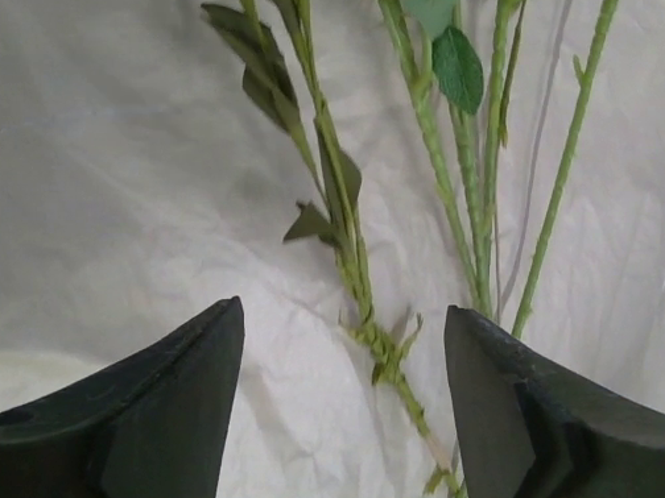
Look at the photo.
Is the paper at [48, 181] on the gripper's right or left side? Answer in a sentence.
The answer is left.
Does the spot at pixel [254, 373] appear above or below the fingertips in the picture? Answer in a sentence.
In the picture, the spot at pixel [254, 373] is below the fingertips.
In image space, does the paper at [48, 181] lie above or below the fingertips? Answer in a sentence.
In the photo, the paper at [48, 181] is above the fingertips.
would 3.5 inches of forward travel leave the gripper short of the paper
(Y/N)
N
